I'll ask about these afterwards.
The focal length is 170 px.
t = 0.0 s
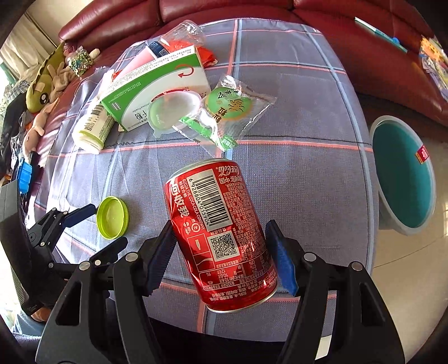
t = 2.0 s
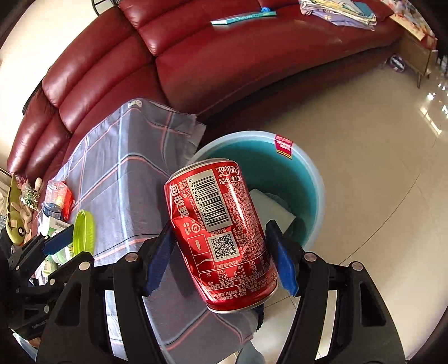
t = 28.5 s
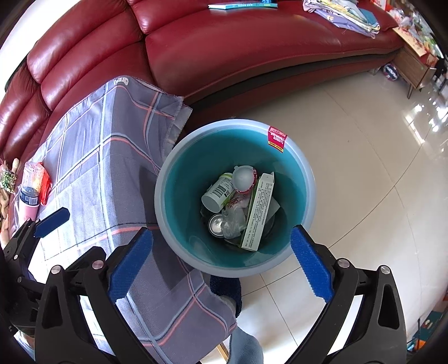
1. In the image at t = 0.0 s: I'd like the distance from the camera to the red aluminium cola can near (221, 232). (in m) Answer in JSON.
{"estimate_m": 0.088}
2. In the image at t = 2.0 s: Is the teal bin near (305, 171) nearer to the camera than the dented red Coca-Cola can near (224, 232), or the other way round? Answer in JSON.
{"estimate": "dented red Coca-Cola can"}
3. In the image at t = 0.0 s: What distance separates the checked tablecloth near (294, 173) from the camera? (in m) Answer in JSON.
{"estimate_m": 0.161}
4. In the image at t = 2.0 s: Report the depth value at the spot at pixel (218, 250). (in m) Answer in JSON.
{"estimate_m": 0.086}
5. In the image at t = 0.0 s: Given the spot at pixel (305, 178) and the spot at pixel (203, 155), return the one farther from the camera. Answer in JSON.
{"estimate": "spot at pixel (203, 155)"}
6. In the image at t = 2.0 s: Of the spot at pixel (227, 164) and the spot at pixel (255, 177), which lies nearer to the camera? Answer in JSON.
{"estimate": "spot at pixel (227, 164)"}
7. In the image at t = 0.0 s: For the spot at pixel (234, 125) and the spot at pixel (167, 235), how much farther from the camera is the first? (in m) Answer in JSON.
{"estimate_m": 0.068}
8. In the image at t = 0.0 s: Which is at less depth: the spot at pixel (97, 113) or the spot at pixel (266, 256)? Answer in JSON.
{"estimate": "spot at pixel (266, 256)"}
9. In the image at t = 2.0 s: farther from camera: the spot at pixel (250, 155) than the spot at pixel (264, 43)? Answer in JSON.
{"estimate": false}
